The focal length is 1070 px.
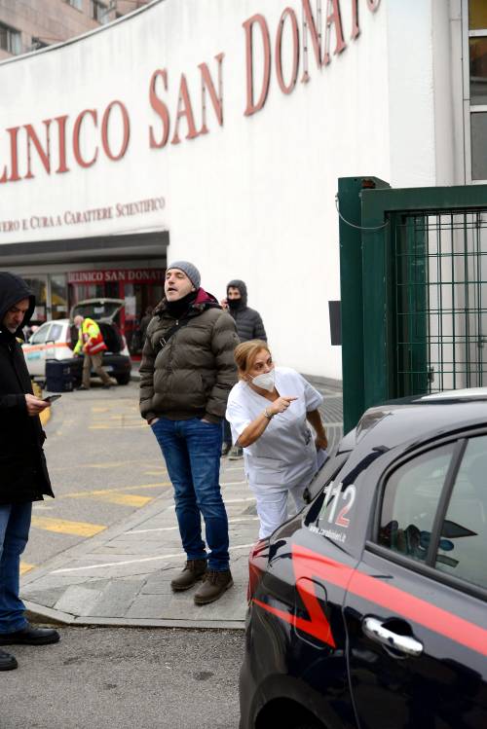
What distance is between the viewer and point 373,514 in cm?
282

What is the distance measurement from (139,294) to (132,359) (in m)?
1.88

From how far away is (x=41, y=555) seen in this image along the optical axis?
25.4 feet

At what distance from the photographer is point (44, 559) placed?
7625 mm

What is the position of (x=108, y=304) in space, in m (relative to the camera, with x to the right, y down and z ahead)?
(-3.52, -1.58, 27.92)

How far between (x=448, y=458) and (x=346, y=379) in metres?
3.12

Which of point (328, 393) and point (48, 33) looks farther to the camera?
point (48, 33)

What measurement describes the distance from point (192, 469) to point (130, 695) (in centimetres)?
146

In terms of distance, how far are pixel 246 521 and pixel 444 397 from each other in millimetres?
5329

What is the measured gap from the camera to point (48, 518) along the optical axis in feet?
29.9

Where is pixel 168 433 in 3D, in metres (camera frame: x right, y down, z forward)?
(-0.42, 0.39, 6.01)

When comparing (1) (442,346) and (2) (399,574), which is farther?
(1) (442,346)

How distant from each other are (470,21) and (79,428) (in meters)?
8.61

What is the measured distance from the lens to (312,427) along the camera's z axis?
5746 mm

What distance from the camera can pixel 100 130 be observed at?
97.0 ft

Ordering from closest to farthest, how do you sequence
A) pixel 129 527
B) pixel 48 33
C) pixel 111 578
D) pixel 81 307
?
pixel 111 578, pixel 129 527, pixel 81 307, pixel 48 33

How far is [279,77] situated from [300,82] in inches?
41.2

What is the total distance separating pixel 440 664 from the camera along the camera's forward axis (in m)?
2.38

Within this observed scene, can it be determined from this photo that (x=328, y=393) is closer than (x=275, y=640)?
No

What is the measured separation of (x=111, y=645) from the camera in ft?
18.2

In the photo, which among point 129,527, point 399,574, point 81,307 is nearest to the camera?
point 399,574

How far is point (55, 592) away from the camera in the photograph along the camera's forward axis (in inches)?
255

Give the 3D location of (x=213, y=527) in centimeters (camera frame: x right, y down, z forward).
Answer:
(-17, 90, 595)
